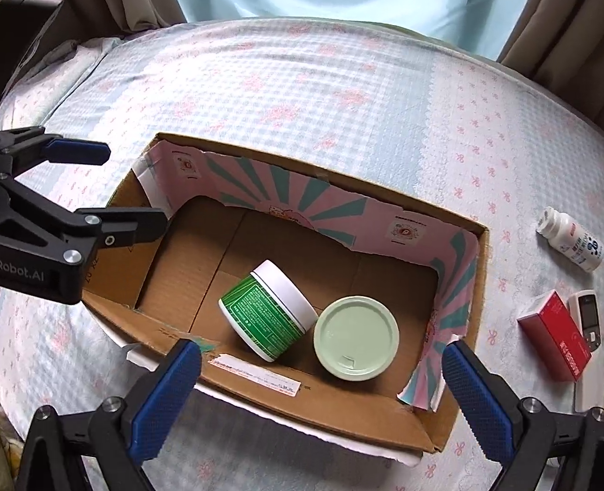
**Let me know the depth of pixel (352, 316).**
I'd say 0.222 m.

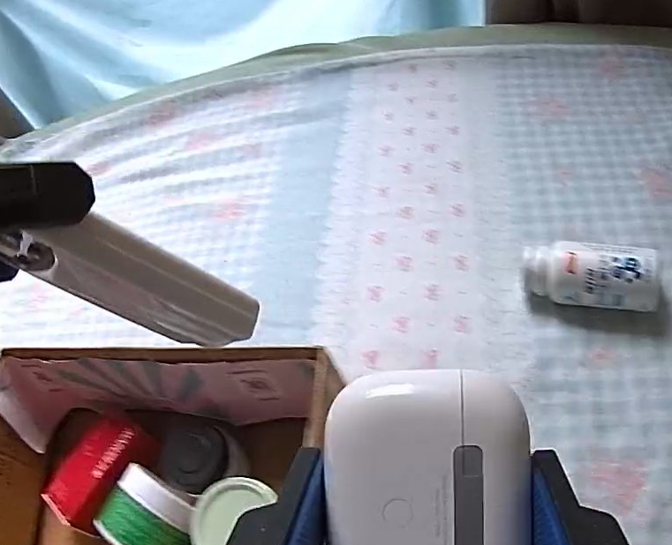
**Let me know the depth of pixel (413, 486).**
I'd say 0.101 m.

